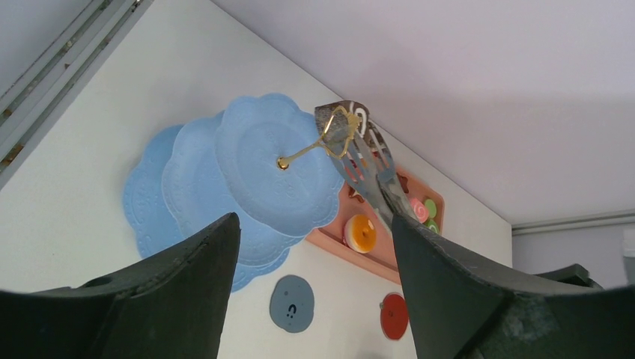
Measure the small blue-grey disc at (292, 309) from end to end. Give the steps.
Physical size ≈ 8.8 cm
Opposite edges: (292, 275), (292, 332)
Apparent size = 332 - 275 = 57 px
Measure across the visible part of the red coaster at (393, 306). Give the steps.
Physical size ≈ 8.7 cm
Opposite edges: (394, 293), (394, 339)
Apparent size = 339 - 293 = 46 px
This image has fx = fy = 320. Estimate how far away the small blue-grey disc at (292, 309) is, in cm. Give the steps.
Depth = focal length · physical size / apparent size = 320 · 8.8 / 57 = 49.4 cm
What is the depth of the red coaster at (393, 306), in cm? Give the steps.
Depth = focal length · physical size / apparent size = 320 · 8.7 / 46 = 60.5 cm
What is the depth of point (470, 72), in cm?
57.1
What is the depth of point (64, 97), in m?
0.422
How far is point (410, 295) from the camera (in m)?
0.119
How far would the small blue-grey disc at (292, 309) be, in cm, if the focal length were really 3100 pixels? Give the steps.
Depth = focal length · physical size / apparent size = 3100 · 8.8 / 57 = 478.6 cm
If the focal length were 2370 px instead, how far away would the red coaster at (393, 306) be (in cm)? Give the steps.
Depth = focal length · physical size / apparent size = 2370 · 8.7 / 46 = 448.2 cm
